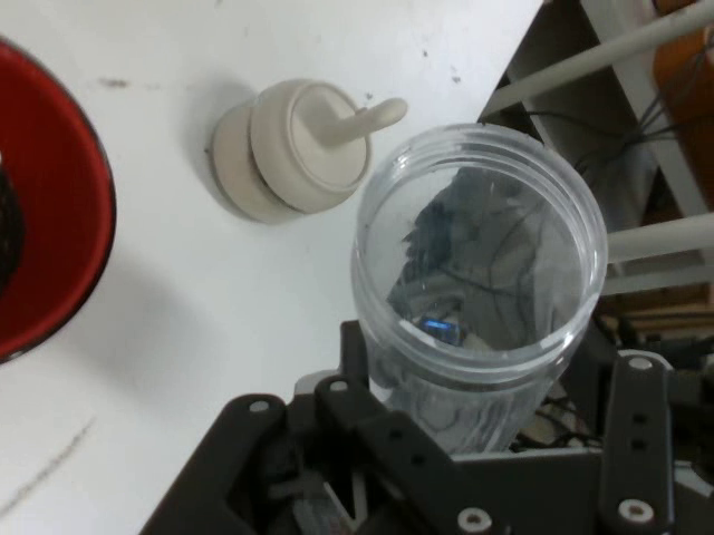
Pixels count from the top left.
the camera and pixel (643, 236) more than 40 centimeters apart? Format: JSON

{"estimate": true}

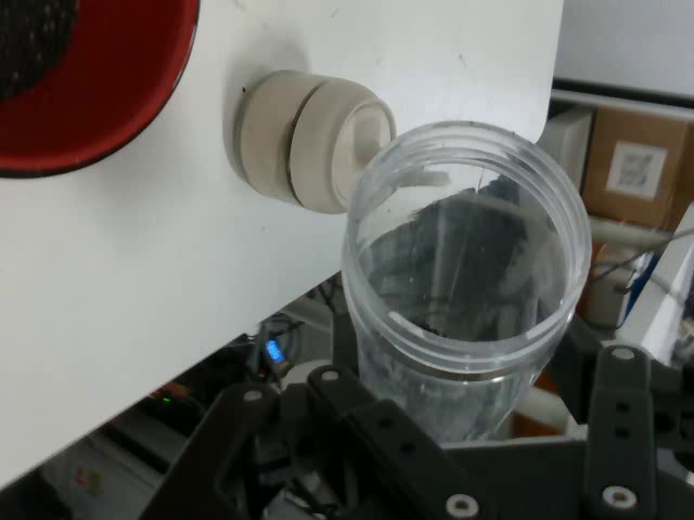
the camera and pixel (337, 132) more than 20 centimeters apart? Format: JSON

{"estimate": true}

